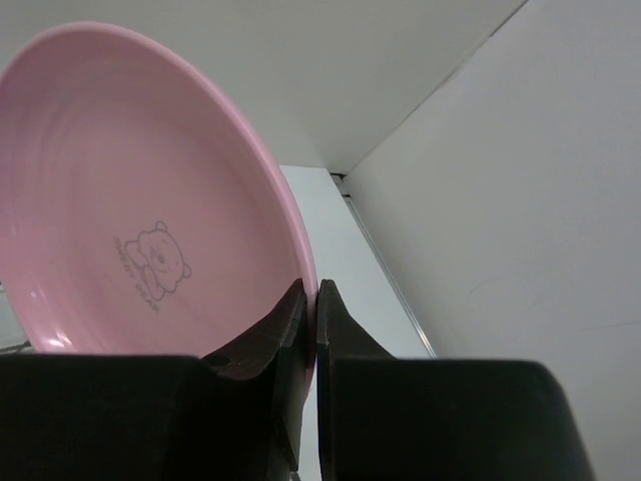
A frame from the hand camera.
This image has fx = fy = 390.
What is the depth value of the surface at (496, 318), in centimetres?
69.3 centimetres
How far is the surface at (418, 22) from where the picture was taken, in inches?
22.0 inches
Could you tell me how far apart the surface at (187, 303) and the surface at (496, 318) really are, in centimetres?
63.0 centimetres
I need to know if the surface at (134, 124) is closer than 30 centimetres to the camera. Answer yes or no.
Yes
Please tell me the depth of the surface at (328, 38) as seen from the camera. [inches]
20.0 inches
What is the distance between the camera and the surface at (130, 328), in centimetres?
21.5 centimetres
